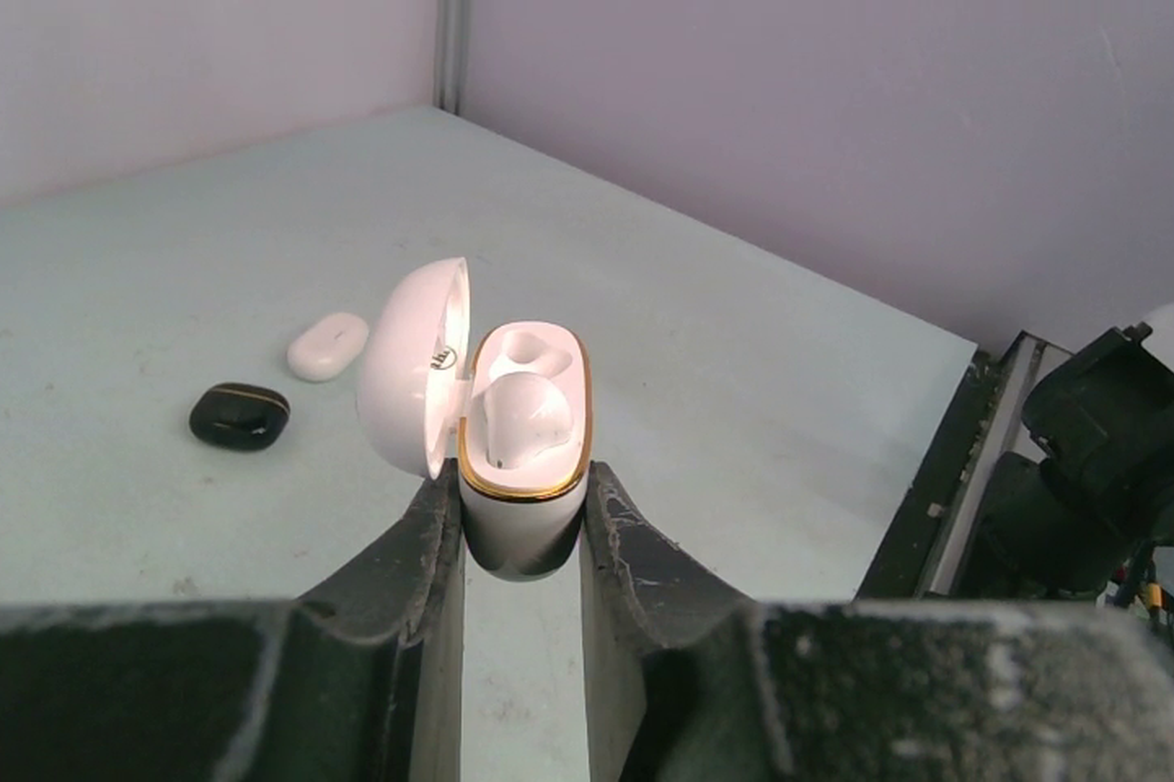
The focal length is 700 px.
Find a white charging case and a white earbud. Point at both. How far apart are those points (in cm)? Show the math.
White charging case: pixel (421, 386), depth ≈ 10.7 cm
White earbud: pixel (527, 408), depth ≈ 11.2 cm
Offset in the image plane ≈ 1.6 cm
Depth offset = 11.2 - 10.7 = 0.5 cm
Distance = sqrt(offset in the image plane^2 + depth offset^2) = sqrt(1.6^2 + 0.5^2) = 1.7 cm
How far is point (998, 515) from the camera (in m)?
0.426
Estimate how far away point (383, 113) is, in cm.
86.5
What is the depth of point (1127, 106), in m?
0.540
